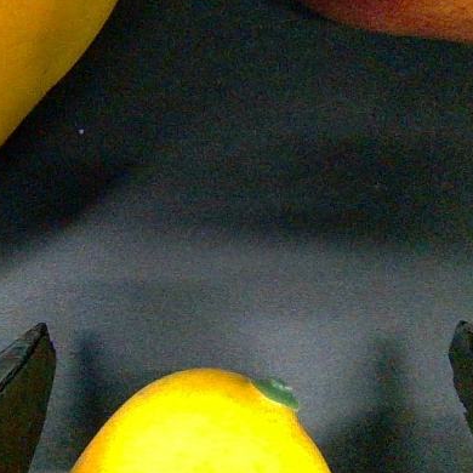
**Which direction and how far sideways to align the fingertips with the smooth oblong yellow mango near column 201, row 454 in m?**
0.008 m left

